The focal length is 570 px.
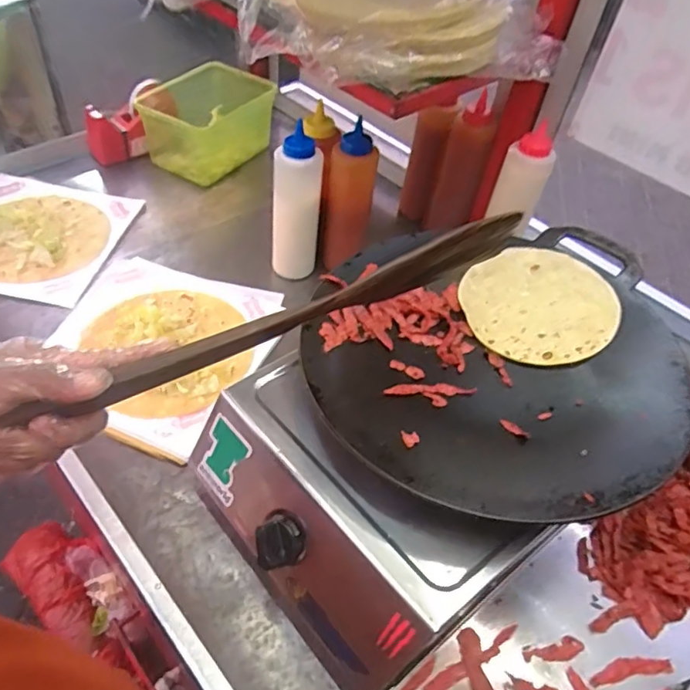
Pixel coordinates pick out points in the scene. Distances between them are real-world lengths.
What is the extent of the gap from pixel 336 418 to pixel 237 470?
117 millimetres

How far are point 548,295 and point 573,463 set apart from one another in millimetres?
199

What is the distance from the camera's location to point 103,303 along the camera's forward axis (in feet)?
2.42

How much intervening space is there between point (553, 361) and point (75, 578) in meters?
0.86

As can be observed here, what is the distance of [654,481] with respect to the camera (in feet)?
1.44

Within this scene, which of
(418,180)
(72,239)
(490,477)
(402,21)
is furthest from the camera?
(418,180)

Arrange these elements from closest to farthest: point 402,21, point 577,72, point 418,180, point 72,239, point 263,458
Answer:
1. point 263,458
2. point 402,21
3. point 577,72
4. point 72,239
5. point 418,180

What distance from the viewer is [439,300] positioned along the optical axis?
580 millimetres

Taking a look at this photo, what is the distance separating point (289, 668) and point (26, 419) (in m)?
0.30

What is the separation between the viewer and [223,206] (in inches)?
37.60

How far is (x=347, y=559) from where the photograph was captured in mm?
451

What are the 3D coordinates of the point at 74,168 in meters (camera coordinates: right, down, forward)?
(-0.461, -0.295, 0.957)

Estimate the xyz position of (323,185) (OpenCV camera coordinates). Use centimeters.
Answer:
(-3.2, -20.5, 76.9)

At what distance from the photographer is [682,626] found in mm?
492

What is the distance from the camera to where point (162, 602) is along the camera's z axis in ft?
1.59

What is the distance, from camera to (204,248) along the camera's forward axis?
875 mm

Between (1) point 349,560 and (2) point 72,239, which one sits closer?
(1) point 349,560

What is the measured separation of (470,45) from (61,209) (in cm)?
63.3

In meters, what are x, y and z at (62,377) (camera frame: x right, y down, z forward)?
(-0.173, 0.021, 0.331)

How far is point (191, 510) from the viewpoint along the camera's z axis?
0.55 metres

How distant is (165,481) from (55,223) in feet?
1.63

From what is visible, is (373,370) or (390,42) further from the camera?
(390,42)

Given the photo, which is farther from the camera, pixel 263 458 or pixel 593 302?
pixel 593 302
